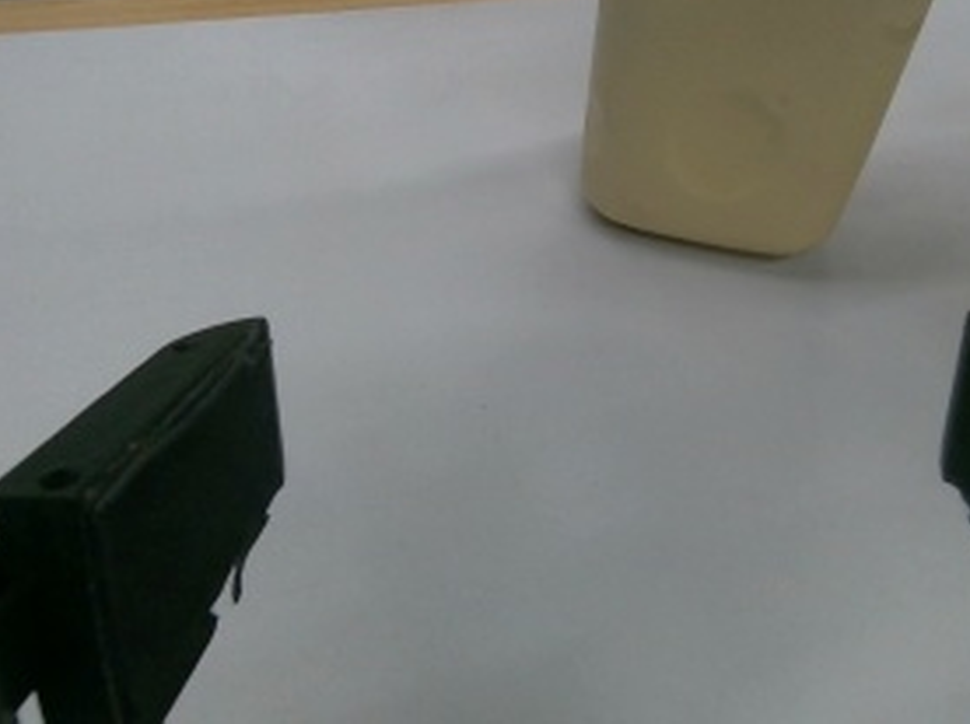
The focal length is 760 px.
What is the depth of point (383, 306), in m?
0.219
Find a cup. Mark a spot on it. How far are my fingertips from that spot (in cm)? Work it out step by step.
Where the fingertips would meet: pixel (594, 355), depth ≈ 11.4 cm
Cup: pixel (768, 57), depth ≈ 19.5 cm
Ahead = object depth − fingertip depth = 19.5 − 11.4 = 8.1 cm
Right of the fingertips ≈ 5.2 cm
Down from the fingertips ≈ -7.1 cm
Total distance = √(ahead² + right² + down²) = √(8.1² + 5.2² + (-7.1)²) = 12.0 cm
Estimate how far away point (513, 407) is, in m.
0.195
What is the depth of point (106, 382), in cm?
19.3
